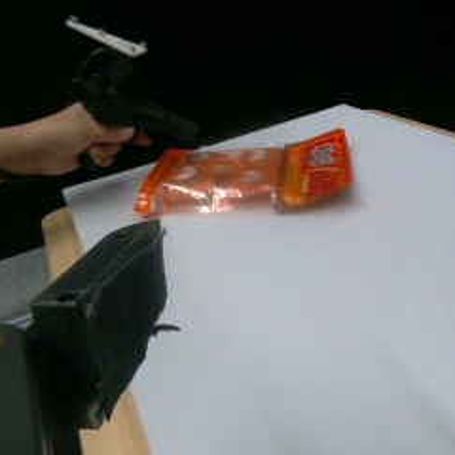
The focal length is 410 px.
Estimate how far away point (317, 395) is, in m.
0.263
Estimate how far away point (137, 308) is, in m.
0.082
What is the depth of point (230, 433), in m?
0.248
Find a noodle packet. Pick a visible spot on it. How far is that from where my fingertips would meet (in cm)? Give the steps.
Where the fingertips would meet: pixel (308, 251), depth: about 11.2 cm
Noodle packet: pixel (281, 177), depth: about 49.8 cm
Ahead = object depth - fingertip depth = 49.8 - 11.2 = 38.6 cm
Right of the fingertips: about -0.2 cm
Down from the fingertips: about -6.6 cm
Straight-line distance = sqrt(ahead^2 + right^2 + down^2) = sqrt(38.6^2 + (-0.2)^2 + (-6.6)^2) = 39.2 cm
